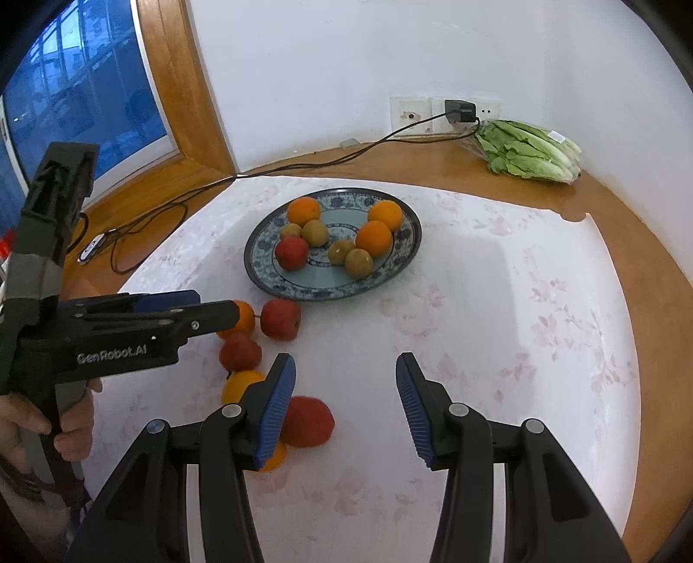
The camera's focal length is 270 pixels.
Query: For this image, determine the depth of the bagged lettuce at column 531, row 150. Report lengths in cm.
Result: approximately 31.7 cm
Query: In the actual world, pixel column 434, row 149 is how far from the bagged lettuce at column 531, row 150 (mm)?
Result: approximately 186 mm
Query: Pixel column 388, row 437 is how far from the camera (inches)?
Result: approximately 5.8 in
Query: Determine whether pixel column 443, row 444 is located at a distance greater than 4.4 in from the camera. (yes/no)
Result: no
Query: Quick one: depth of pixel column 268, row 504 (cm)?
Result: approximately 12.3 cm
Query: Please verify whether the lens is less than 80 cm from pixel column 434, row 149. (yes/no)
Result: yes
